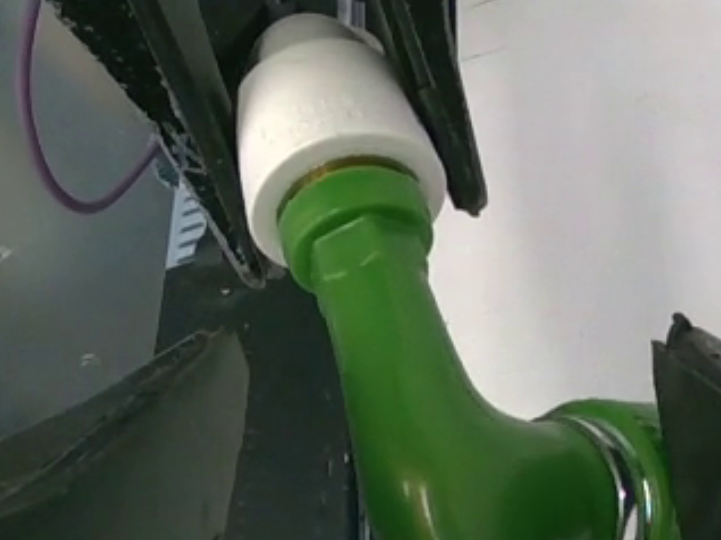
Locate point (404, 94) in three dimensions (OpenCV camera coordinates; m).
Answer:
(0.009, -0.034, 0.172)

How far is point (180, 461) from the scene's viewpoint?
11.9 cm

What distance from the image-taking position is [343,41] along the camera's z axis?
17.5cm

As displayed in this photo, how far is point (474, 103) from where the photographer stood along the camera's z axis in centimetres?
49.7

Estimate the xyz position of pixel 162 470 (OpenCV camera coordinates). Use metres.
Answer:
(-0.024, 0.025, 0.112)

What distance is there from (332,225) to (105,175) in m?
0.512

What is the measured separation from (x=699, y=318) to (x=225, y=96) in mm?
274

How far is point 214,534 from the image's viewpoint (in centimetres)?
13.7

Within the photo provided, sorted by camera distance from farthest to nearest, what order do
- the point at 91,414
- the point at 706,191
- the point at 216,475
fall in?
the point at 706,191, the point at 216,475, the point at 91,414

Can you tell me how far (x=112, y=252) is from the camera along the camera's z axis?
1.929 feet

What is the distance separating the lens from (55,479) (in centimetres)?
8.8

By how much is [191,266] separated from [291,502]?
16.6cm

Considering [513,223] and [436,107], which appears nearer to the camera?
[436,107]

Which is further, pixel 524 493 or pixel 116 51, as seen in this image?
pixel 116 51

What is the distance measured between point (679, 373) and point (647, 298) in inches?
11.02

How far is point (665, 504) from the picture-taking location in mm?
135

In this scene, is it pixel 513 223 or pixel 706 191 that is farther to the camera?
pixel 513 223

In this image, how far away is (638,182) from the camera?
424mm

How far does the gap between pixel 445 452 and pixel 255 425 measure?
35.7cm

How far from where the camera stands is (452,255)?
46.0 cm

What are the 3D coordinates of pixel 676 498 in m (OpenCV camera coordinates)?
(0.048, 0.035, 0.132)

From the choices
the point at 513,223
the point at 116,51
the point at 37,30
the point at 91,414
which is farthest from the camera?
the point at 37,30

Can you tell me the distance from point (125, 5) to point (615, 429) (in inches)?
4.27
